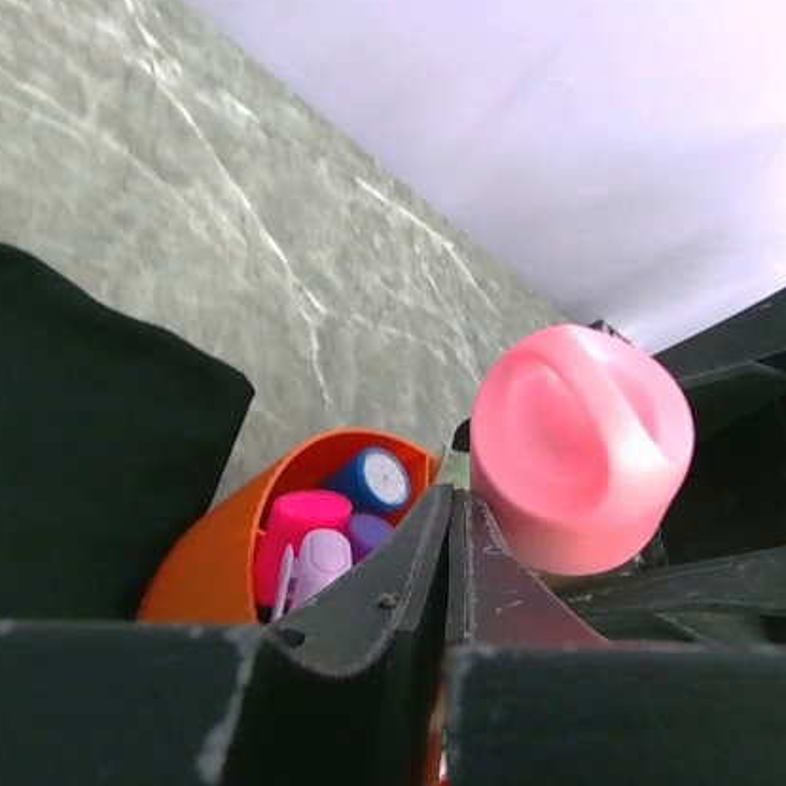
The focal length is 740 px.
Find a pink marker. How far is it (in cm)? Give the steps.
Location: (300, 514)
Endpoints: (252, 574), (333, 492)
Size in pixels = √((333 − 252)² + (574 − 492)²) = 115 px
Actual size ≈ 3.4 cm
Distance = focal length × actual size / size in pixels = 740 × 3.4 / 115 = 21.9 cm
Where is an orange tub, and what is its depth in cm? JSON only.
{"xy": [203, 582], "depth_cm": 23.6}
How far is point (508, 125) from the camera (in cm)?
58.3
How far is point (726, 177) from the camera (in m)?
0.631
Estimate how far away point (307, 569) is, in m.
0.200
